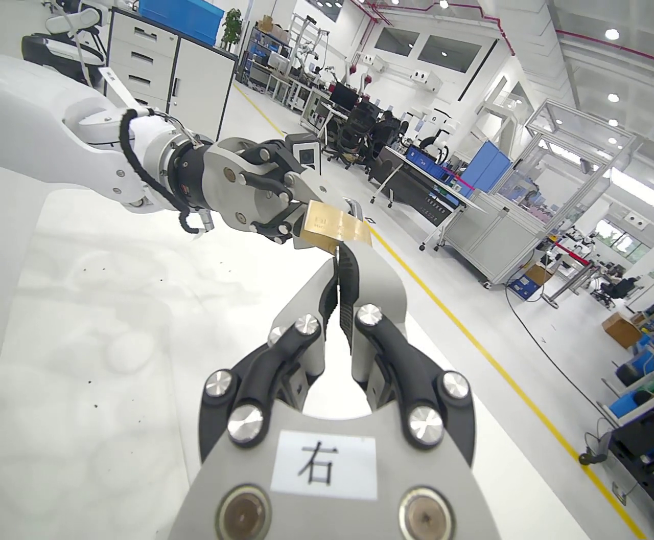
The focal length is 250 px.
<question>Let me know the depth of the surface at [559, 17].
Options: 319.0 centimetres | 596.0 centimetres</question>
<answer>319.0 centimetres</answer>
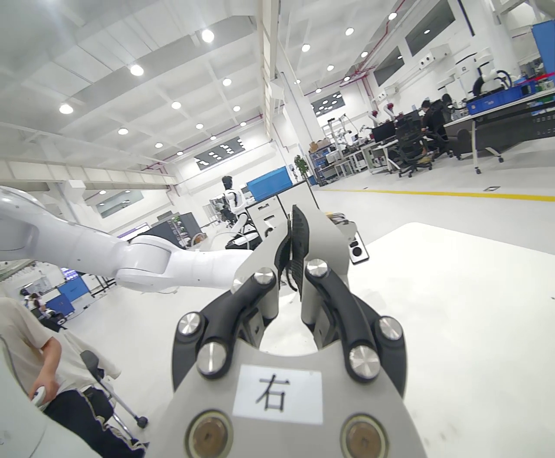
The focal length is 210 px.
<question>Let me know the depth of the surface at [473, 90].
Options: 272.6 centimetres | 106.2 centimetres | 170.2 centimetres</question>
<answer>272.6 centimetres</answer>
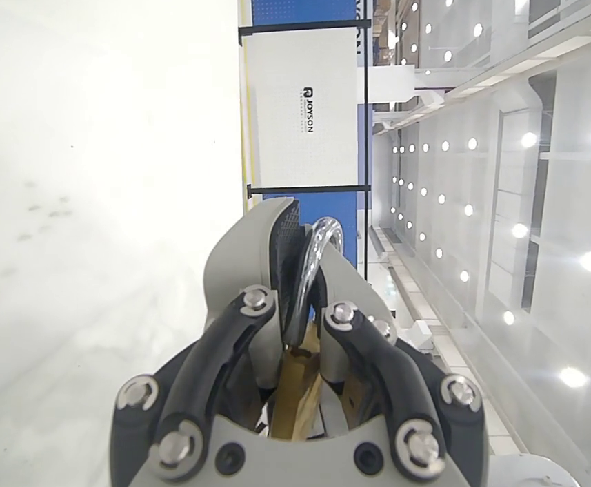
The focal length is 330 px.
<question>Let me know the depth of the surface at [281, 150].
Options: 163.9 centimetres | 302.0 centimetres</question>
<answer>302.0 centimetres</answer>
